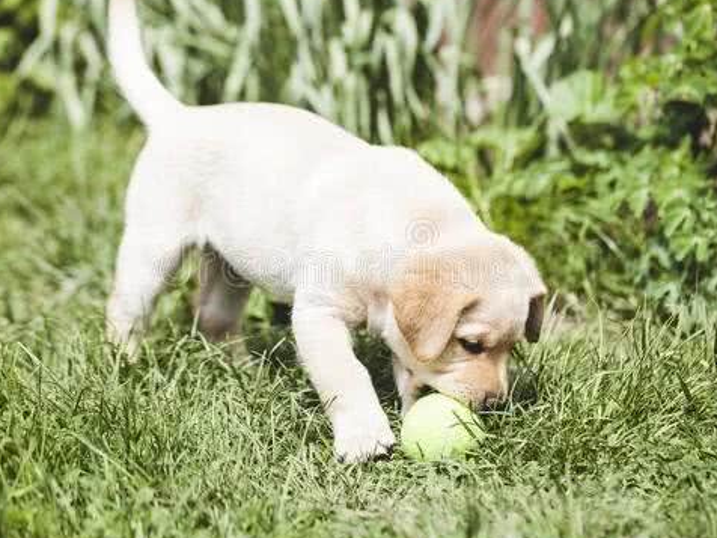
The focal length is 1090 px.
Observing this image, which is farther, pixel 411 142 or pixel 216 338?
pixel 411 142

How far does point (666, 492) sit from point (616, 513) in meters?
0.20

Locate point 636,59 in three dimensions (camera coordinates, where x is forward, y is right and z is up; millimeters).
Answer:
(4034, 1025, 772)

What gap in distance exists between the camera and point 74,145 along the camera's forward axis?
554cm

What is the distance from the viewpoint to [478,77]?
519 centimetres

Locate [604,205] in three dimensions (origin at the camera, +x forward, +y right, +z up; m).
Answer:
(3.89, 0.87, 0.22)

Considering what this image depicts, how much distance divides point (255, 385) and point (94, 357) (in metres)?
0.49

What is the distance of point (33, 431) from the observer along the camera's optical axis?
2.72 metres

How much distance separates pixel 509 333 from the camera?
9.07ft

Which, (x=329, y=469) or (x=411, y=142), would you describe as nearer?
(x=329, y=469)

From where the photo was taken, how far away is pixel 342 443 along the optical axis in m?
2.79

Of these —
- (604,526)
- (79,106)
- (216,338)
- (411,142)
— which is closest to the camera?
(604,526)

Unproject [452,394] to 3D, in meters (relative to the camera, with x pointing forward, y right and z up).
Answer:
(2.79, 0.24, -0.32)

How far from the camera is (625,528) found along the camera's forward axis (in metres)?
2.41

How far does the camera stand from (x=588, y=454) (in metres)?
2.78

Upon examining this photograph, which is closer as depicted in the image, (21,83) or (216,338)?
(216,338)

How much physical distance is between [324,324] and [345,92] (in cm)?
210

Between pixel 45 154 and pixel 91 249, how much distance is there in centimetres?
143

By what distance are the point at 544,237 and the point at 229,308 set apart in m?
1.17

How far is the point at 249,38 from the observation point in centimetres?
517

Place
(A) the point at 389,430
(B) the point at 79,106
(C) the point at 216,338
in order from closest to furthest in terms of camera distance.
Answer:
1. (A) the point at 389,430
2. (C) the point at 216,338
3. (B) the point at 79,106

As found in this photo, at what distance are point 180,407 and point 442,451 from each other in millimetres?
700

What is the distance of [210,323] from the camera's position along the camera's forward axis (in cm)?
368
